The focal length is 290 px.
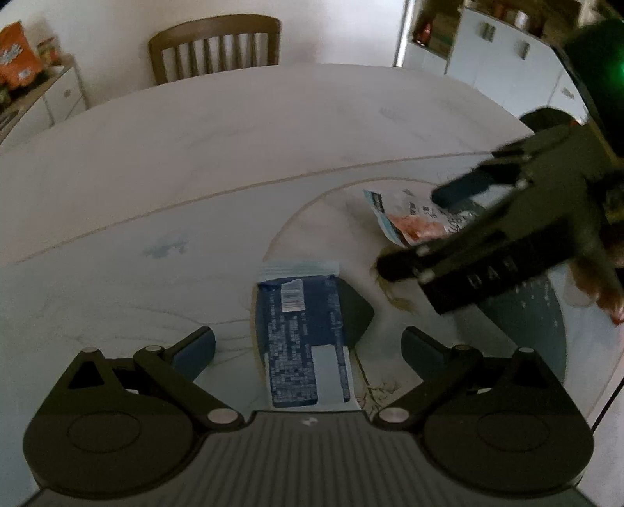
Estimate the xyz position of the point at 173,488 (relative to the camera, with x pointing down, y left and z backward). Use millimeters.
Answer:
(40, 24, -35)

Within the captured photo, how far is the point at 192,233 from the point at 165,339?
8.0 centimetres

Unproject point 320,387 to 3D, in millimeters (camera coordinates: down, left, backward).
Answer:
(61, -5, -130)

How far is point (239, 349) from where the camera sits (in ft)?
0.50

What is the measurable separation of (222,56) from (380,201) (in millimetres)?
993

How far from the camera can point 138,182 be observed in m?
0.23

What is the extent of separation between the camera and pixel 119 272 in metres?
0.17

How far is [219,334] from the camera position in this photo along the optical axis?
0.16 m

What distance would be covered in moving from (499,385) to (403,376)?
92 millimetres

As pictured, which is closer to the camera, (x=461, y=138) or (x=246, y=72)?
(x=461, y=138)

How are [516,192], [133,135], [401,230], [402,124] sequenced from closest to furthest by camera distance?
[516,192] < [401,230] < [133,135] < [402,124]

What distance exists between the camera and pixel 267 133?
275 millimetres

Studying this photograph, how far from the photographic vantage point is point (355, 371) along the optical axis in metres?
0.15

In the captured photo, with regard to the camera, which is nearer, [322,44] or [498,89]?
[322,44]

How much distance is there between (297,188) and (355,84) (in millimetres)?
261

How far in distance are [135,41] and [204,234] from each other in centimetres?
100.1

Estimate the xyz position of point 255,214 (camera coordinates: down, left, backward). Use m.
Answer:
(-0.033, 0.040, -0.211)

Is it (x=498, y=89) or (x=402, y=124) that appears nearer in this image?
(x=402, y=124)

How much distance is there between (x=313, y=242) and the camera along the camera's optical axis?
0.20 m

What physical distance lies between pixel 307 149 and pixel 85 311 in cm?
23.2

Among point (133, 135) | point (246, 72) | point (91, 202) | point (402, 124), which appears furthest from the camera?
point (246, 72)

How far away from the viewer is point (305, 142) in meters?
0.27

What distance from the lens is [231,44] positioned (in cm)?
80.7
